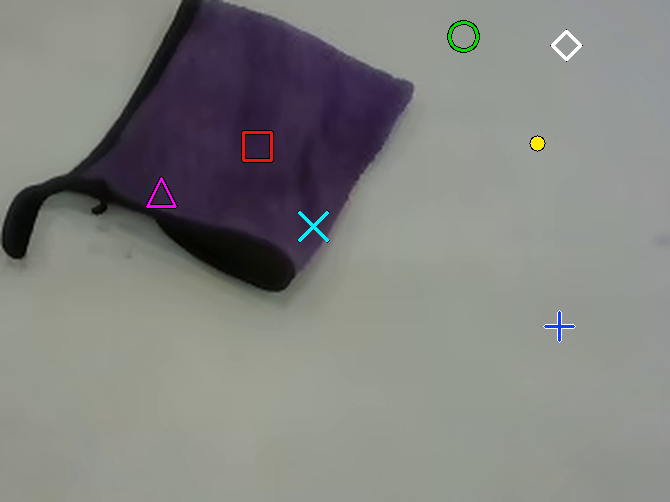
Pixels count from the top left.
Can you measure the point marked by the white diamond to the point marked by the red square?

15.3 centimetres

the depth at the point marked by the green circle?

62.8 centimetres

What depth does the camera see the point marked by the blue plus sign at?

55.2 centimetres

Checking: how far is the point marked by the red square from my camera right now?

57.7 centimetres

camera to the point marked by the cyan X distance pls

55.9 centimetres

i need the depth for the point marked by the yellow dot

60.0 centimetres

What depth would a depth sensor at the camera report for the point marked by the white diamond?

63.2 centimetres

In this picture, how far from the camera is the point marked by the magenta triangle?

55.9 centimetres

